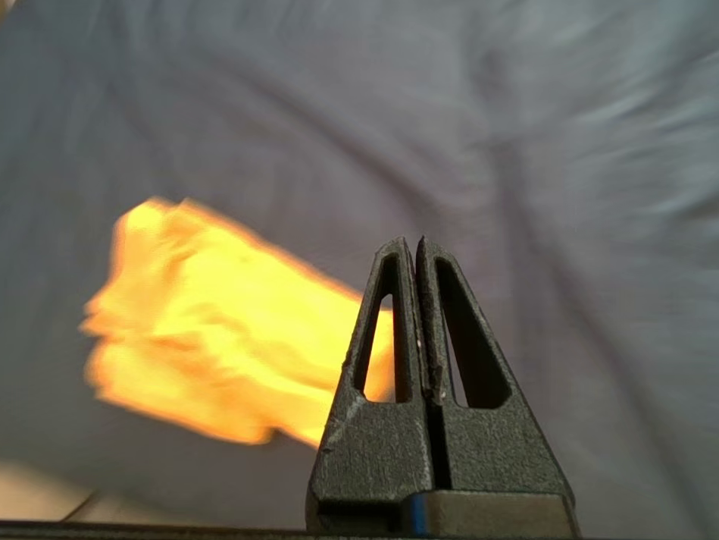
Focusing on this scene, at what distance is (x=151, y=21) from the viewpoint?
0.630 meters

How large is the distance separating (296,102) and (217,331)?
291 millimetres

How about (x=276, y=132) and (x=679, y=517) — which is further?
(x=276, y=132)

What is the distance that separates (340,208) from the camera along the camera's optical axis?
1.694 feet

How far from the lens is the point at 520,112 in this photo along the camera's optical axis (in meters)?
0.549

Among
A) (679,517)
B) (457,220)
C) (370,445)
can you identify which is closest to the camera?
(370,445)

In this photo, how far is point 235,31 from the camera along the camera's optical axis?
617 millimetres

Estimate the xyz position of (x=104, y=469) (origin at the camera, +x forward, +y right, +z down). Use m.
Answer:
(0.440, -0.228, 0.179)

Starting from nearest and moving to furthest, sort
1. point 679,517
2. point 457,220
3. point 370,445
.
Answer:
1. point 370,445
2. point 679,517
3. point 457,220

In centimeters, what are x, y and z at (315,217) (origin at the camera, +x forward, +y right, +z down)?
(51.3, -4.6, -5.5)

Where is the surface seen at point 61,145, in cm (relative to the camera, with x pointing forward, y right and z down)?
(55.7, -33.7, -14.1)

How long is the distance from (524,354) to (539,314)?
0.043m

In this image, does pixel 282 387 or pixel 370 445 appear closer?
pixel 370 445

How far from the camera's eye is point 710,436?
0.380 meters

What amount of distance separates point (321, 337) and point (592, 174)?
330 millimetres

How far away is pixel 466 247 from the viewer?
47.9cm

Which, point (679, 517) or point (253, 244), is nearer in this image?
point (679, 517)

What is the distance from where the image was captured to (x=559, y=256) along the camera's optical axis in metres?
0.465

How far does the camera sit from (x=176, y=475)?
428 millimetres

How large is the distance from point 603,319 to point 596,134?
0.717 ft

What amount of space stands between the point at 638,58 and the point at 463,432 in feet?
2.128

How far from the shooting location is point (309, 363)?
40.2 centimetres

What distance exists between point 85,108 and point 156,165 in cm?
13.1
